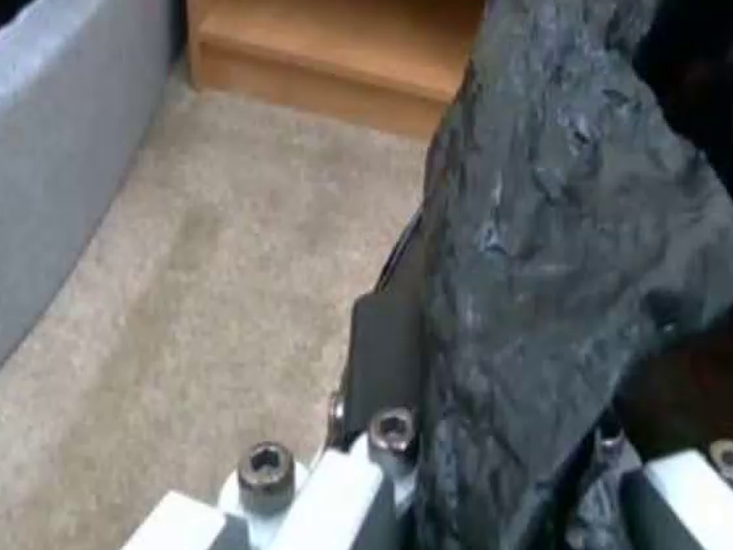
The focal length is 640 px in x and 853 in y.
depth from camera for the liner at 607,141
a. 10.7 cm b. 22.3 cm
a
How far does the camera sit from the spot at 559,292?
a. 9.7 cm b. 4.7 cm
a
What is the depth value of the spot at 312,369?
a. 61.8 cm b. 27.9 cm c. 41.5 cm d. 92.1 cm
a
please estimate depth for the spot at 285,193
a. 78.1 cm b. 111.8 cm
a
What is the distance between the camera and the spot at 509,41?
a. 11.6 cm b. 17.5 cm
a
